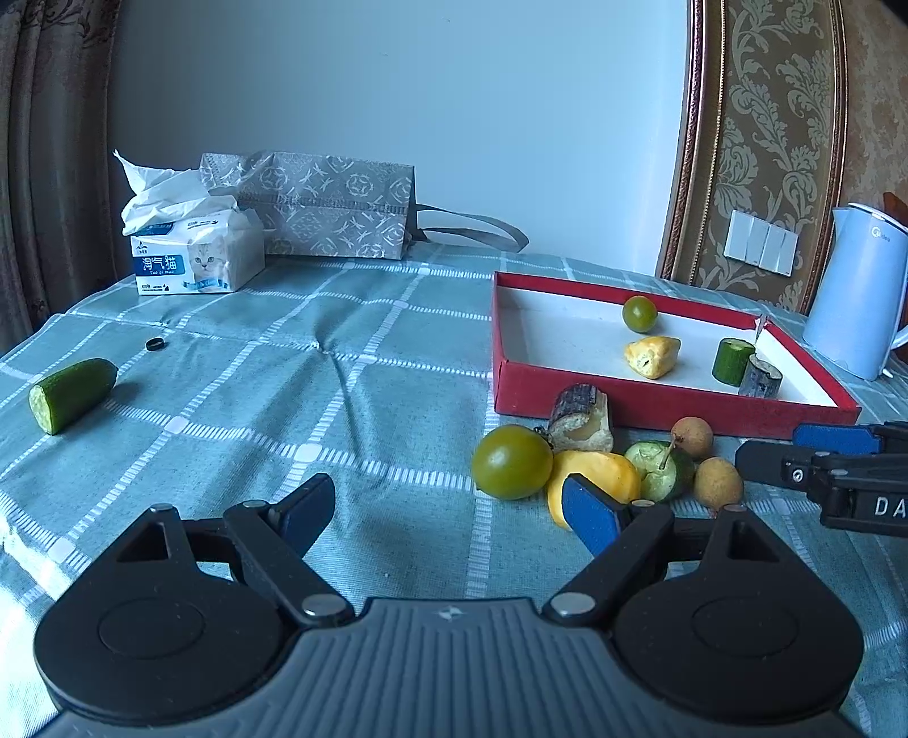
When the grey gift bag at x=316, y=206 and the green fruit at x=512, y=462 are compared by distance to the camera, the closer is the green fruit.
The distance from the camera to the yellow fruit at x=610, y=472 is 17.2 cm.
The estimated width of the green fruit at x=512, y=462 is 3.4 cm.
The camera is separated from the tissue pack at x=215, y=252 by 35.5 cm.
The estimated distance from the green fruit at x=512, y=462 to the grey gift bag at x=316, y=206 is 42.2 cm.
